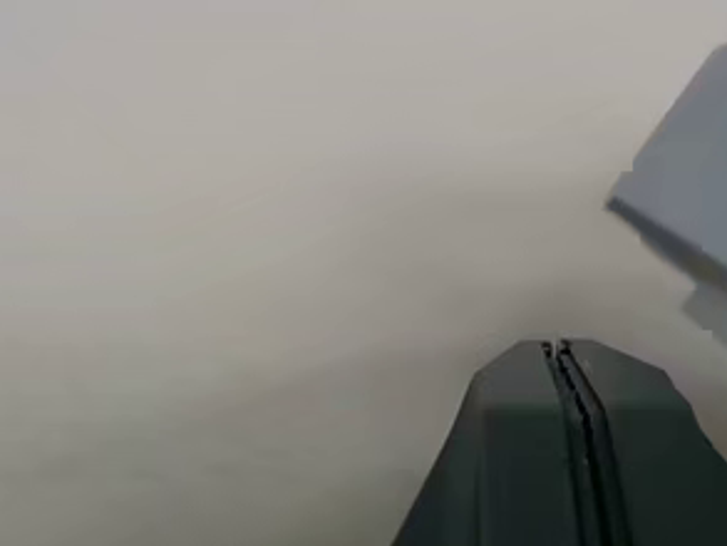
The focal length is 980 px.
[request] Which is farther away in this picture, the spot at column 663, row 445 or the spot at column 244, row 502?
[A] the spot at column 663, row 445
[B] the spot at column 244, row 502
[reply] B
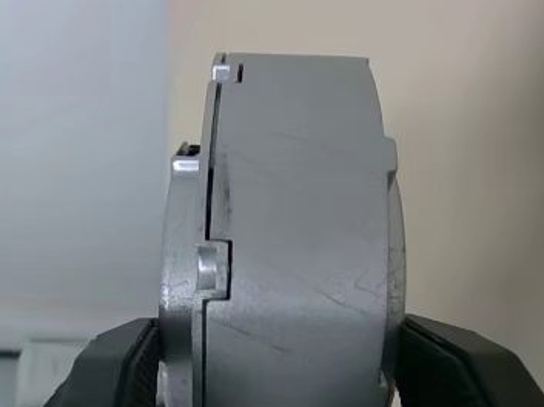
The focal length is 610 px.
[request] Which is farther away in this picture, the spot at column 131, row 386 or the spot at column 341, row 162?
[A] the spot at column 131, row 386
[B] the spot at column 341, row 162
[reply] B
